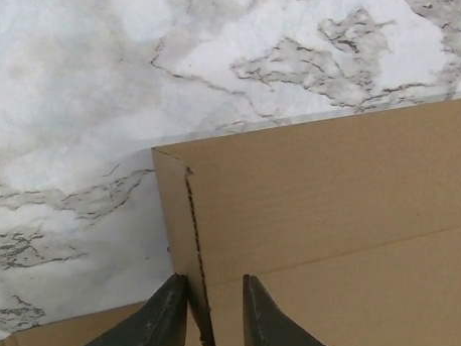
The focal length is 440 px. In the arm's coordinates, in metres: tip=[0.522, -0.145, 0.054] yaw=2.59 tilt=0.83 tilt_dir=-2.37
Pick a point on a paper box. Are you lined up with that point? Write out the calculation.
Paper box: pixel (429, 205)
Going straight down, the gripper lands at: (197, 269)
Offset right in the image ~ 0.110 m
Offset up in the image ~ 0.025 m
Image right, in the arm's axes = (cos(yaw), sin(yaw)) = (cos(2.59), sin(2.59)) = (-0.852, 0.524)
Image up, in the arm's axes = (-sin(yaw), cos(yaw)) = (-0.524, -0.852)
Move = offset right * image right + offset up * image up = 0.110 * (-0.852, 0.524) + 0.025 * (-0.524, -0.852) = (-0.107, 0.036) m
Target = tip + move = (0.522, -0.145) + (-0.107, 0.036) = (0.415, -0.109) m
Length of the move = sqrt((-0.107)**2 + 0.036**2) = 0.113 m
Lined up (within 0.02 m)? 0.113 >= 0.02, so no
